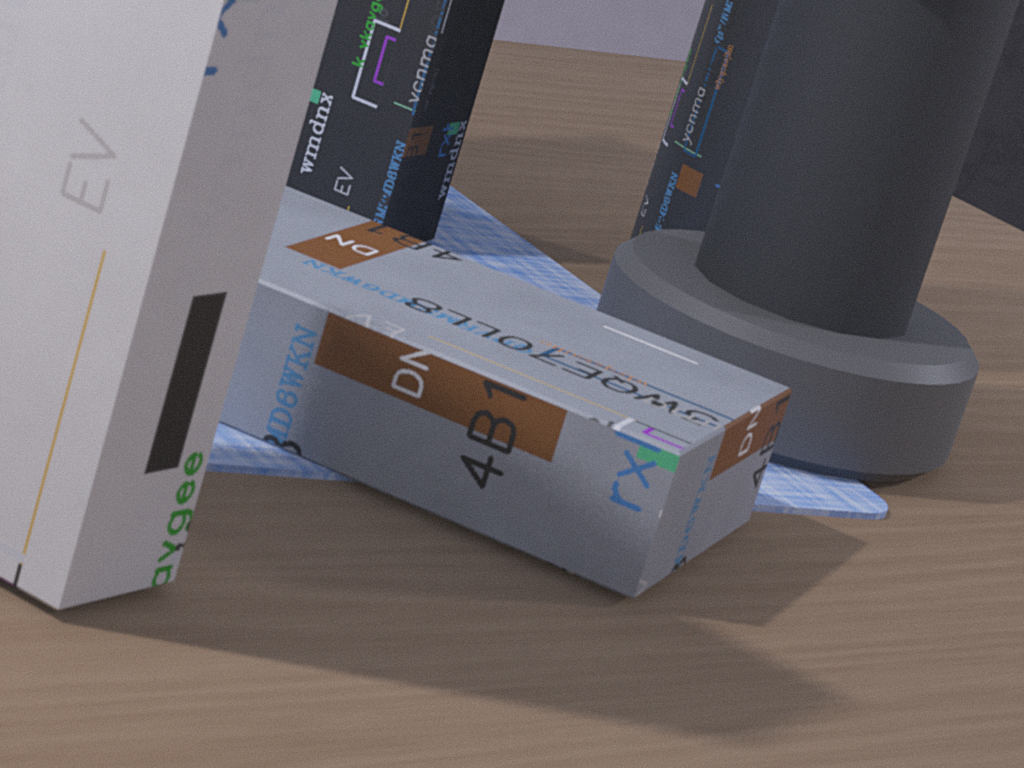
Guess how far the spot at (238,84) is from the lens.
~24.8 inches.
Range to the spot at (305,146)?
~38.5 inches.
Assess if the box at (496,401) is at a larger distance from the camera than the spot at (775,478). Write 1 for yes and 0 for no.
0
Next, the distance between the box at (496,401) and the spot at (46,49).
~6.5 inches.
